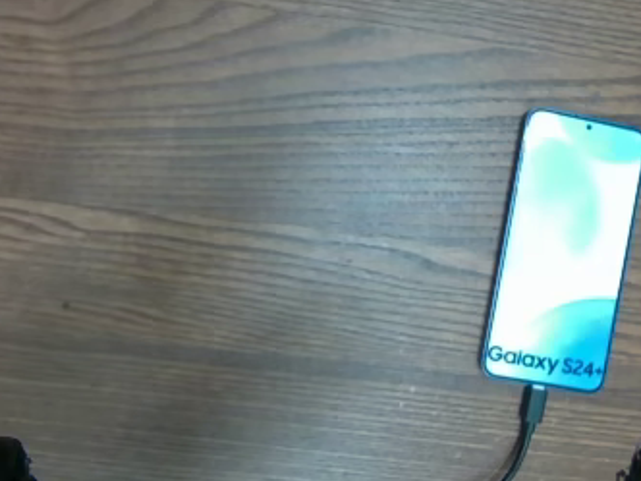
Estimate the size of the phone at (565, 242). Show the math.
Actual size ≈ 15.6 cm
Edges: (541, 382), (588, 118)
Size in pixels = √((588 - 541)² + (382 - 118)²) = 268 px
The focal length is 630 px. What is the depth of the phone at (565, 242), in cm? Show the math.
Depth = focal length · actual size / size in pixels = 630 · 15.6 / 268 = 36.7 cm
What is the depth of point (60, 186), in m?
0.34
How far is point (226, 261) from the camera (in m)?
0.35
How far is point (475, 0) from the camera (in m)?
0.36
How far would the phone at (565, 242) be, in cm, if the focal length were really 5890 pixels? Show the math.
Depth = focal length · actual size / size in pixels = 5890 · 15.6 / 268 = 342.9 cm
